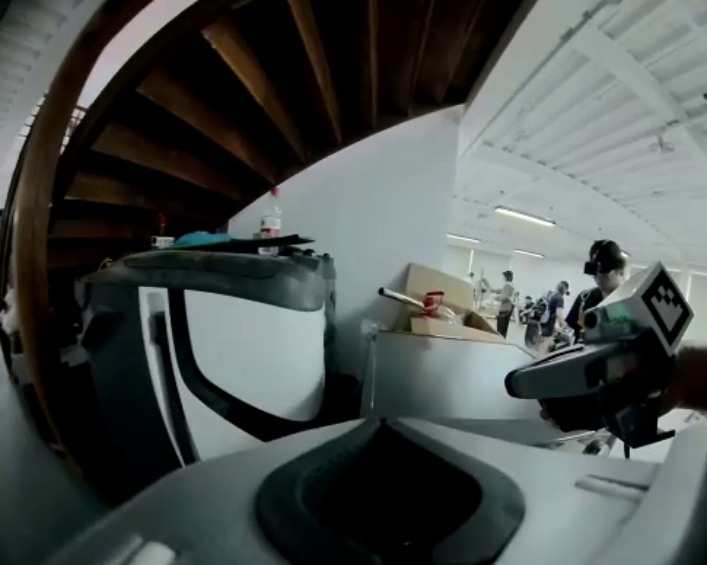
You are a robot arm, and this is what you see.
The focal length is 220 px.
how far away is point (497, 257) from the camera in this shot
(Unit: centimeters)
526.5 cm
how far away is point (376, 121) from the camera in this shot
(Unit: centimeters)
150.7 cm
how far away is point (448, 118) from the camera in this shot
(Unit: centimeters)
158.6 cm
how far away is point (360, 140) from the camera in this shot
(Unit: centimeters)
158.9 cm
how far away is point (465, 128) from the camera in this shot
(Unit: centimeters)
163.5 cm
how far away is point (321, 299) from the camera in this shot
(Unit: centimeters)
58.7 cm
